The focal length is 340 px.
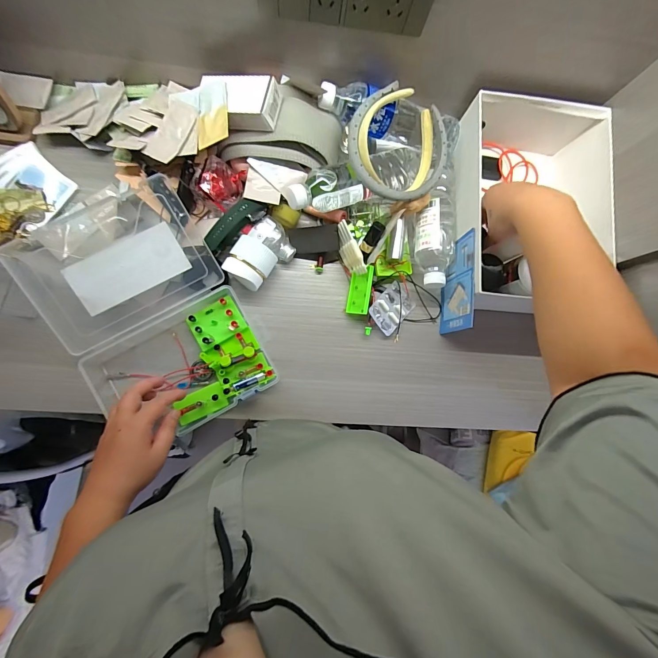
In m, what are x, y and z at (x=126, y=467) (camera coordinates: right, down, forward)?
(-0.223, 0.153, 0.379)

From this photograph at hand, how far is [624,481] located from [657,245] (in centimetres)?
37.4

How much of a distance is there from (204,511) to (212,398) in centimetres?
26.7

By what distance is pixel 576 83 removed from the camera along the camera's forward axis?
20.04 inches

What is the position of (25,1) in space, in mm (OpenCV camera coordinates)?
(-414, -447, 470)

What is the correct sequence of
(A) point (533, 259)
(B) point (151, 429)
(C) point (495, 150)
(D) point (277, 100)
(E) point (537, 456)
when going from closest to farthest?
1. (E) point (537, 456)
2. (A) point (533, 259)
3. (B) point (151, 429)
4. (D) point (277, 100)
5. (C) point (495, 150)

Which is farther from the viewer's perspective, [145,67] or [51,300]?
[145,67]

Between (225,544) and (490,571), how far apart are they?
6.11 inches

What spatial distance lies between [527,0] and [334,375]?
0.586m

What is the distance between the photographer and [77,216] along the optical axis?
0.516m

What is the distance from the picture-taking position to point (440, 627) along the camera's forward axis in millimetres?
159

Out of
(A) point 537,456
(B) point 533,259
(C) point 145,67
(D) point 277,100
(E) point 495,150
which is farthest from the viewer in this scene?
(E) point 495,150

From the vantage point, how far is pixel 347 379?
0.544 meters

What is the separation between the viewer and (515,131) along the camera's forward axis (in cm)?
63.9

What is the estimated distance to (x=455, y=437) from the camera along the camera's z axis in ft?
2.734

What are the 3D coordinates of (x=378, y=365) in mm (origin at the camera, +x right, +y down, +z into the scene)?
(79, 58, 551)

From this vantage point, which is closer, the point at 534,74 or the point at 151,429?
the point at 151,429

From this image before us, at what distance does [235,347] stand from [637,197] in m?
0.590

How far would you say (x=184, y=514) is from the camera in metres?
0.245

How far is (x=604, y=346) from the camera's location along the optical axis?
285mm

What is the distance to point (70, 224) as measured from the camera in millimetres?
514

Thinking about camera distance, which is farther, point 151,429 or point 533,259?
point 151,429

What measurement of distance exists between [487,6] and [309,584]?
0.697m
